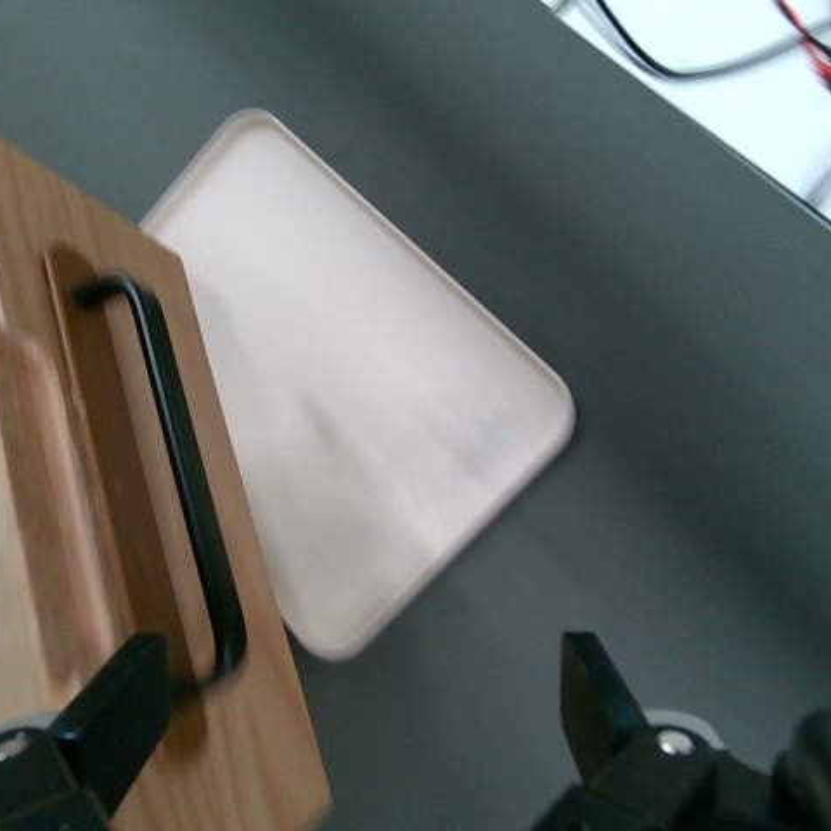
I need the offset from my fingertips to the tray at (393,416) along my own left/right, up/down and forward/back axes. In centimetres, please. Tell me briefly.
=> Go 0.4 cm to the right, 0.9 cm up and 35.0 cm forward.
Give the horizontal offset in the image from the fingertips to the handle at (215,579). In centimetres, please. Tell me briefly.
=> Probably 5.5 cm to the left.
Give the along-axis distance from the fingertip plane to the handle at (215,579). In centimetres, please. Tell me briefly.
=> 7.6 cm more.
